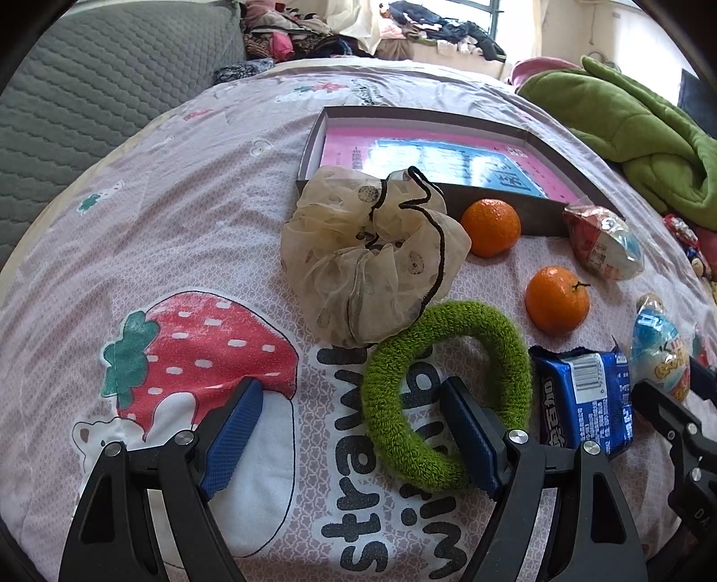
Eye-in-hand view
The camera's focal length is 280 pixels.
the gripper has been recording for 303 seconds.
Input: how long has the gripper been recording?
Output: it has been recording for 303 seconds.
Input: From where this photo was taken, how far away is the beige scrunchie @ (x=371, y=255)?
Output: Roughly 11.1 cm from the viewpoint.
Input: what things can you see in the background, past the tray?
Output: there are piles of clothes, a window, a curtain and a bunched-up green blanket.
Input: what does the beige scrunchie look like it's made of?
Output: it looks like thin, sheer fabric.
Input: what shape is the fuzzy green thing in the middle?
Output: it's a round ring with an open middle.
